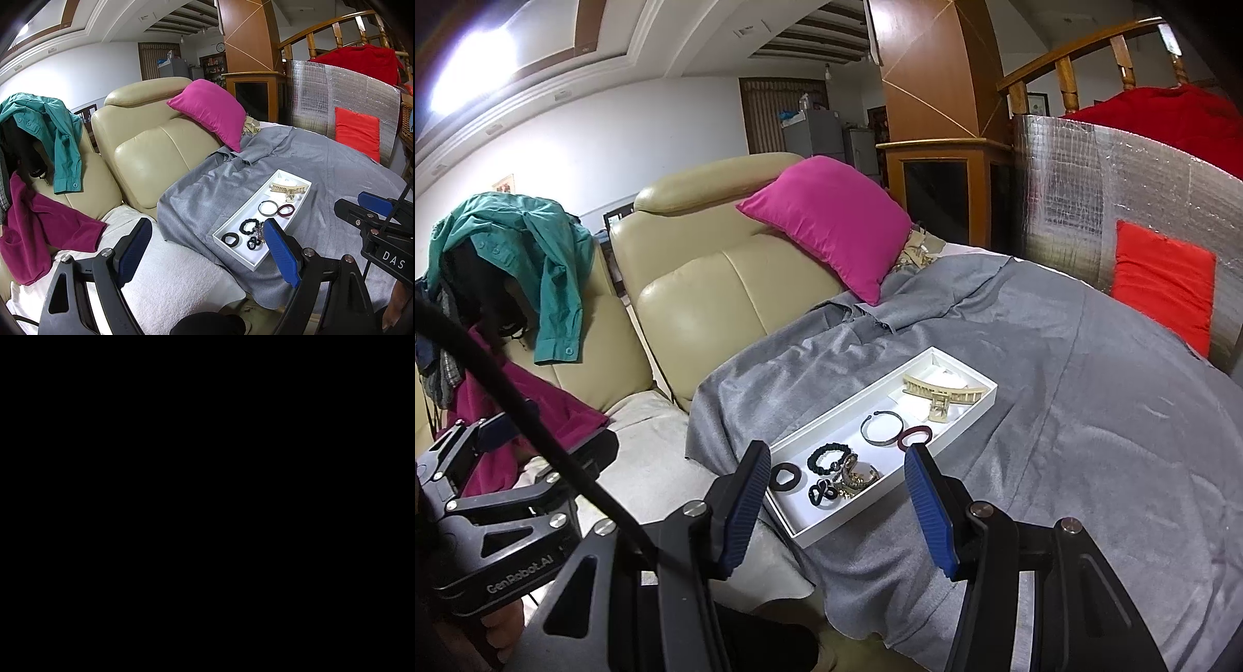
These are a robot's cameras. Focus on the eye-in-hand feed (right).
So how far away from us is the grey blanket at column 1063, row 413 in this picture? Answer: 40.8 centimeters.
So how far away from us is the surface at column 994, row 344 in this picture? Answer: 57.4 centimeters.
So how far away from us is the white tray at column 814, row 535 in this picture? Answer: 32.6 centimeters.
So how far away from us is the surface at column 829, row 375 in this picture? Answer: 57.2 centimeters.
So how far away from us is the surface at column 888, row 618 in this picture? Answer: 28.0 centimeters.
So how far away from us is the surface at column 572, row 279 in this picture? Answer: 53.9 centimeters.
